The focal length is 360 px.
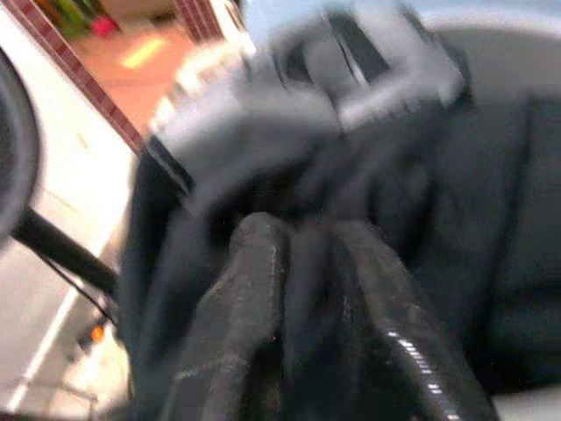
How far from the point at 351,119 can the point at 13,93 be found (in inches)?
11.26

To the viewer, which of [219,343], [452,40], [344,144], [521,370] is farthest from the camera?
[452,40]

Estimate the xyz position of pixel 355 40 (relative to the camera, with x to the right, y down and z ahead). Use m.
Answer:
(0.048, -0.116, 0.240)

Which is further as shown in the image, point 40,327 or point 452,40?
point 40,327

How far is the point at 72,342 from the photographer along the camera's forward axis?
93.3 centimetres

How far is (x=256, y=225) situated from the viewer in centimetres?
8.5

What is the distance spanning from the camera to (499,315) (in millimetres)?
134

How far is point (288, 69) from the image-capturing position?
0.731 ft

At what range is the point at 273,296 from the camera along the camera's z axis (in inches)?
2.43

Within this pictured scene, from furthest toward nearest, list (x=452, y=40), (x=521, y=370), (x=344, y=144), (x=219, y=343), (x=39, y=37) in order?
(x=39, y=37) > (x=452, y=40) > (x=344, y=144) > (x=521, y=370) > (x=219, y=343)

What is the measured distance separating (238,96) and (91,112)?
3.166 feet

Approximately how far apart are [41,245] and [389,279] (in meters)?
0.523

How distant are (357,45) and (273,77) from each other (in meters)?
0.070

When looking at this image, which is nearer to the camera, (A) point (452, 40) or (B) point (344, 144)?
(B) point (344, 144)

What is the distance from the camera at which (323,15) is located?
9.63 inches

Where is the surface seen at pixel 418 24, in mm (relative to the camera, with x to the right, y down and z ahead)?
(88, -124, 232)

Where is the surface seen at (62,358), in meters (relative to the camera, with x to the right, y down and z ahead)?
(-0.587, 0.388, 0.909)

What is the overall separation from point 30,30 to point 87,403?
92.2cm

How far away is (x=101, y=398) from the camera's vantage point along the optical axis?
83.2 cm

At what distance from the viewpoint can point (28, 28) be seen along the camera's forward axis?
33.45 inches

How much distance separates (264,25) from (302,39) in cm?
15.6

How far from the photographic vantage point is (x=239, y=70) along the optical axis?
0.209m

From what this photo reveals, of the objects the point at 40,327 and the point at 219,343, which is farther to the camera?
the point at 40,327
